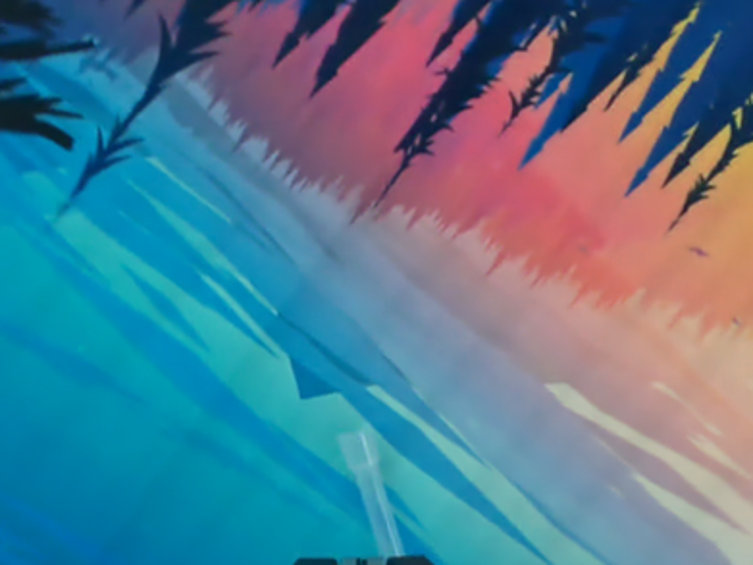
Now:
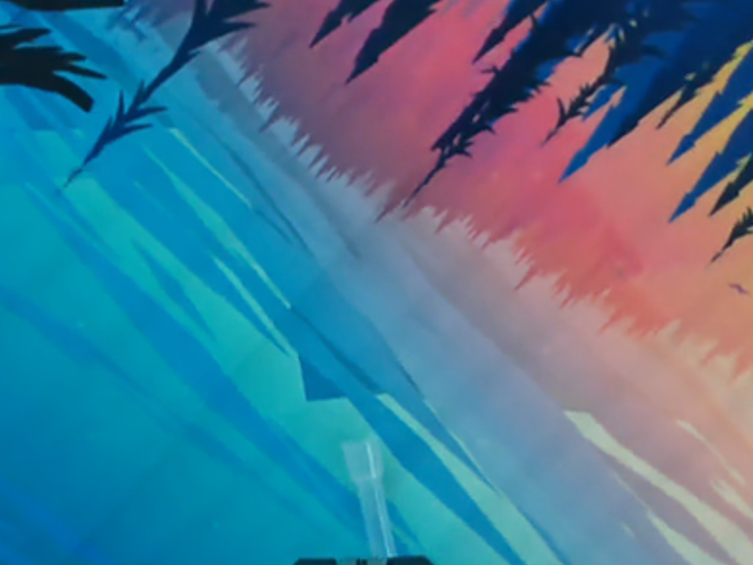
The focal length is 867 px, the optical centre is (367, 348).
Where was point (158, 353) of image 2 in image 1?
[158, 369]
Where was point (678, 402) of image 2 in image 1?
[651, 365]
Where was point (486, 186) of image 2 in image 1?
[449, 180]
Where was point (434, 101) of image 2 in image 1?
[392, 105]
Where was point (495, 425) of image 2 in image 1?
[481, 404]
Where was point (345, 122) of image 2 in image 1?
[311, 134]
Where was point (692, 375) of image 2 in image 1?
[661, 338]
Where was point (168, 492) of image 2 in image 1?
[180, 498]
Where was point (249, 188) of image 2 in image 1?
[227, 205]
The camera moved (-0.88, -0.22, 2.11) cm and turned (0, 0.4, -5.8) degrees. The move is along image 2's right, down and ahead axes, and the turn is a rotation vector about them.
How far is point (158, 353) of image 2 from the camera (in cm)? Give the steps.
Match in image 1: (158, 369)
Lens distortion: small
Without the rotation = (158, 369) rotated by (0, -0.4, 5.8) degrees = (151, 347)
Disparity in x = 151 - 158 = -7 px, too small to triangulate
Estimated depth ≈ 35.8 cm
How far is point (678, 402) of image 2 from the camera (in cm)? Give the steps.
Match in image 1: (651, 365)
Lens distortion: small
Without the rotation = (651, 365) rotated by (0, -0.4, 5.8) degrees = (641, 393)
Disparity in x = 641 - 678 = -37 px
Pixels from centre = 641 - 367 = 274 px
Depth = (focal length * move right - pixels from centre * move ahead) / disparity = (867 * (-0.88) - 274 * 2.11) / (-37) = (-762.96 - 578.14) / (-37) = -1341.1 / (-37) = 36.2 cm
